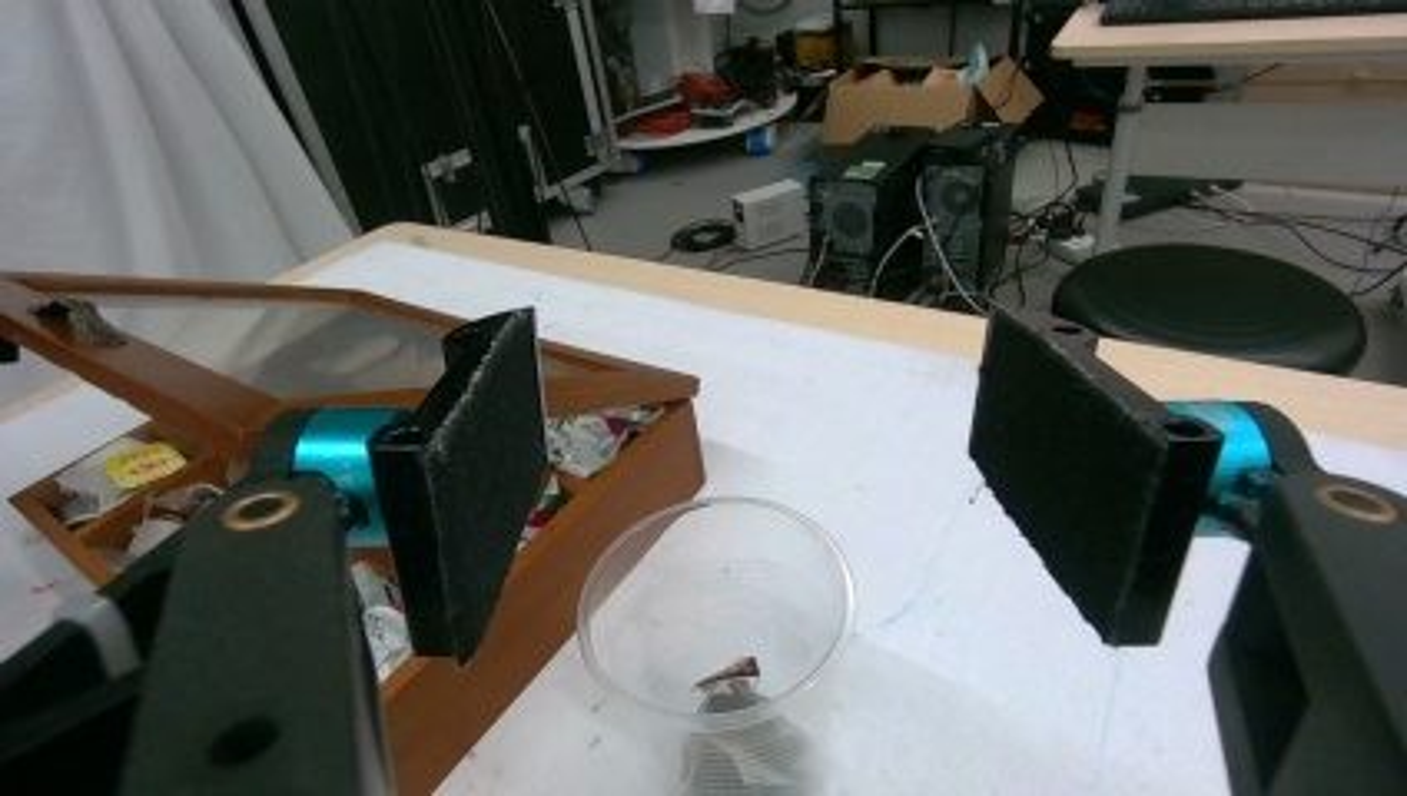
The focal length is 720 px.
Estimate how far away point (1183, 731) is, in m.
0.228
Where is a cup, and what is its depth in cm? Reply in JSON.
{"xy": [715, 611], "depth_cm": 22.2}
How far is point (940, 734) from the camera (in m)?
0.238
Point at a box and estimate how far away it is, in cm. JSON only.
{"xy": [900, 91], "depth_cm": 235.0}
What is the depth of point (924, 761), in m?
0.231
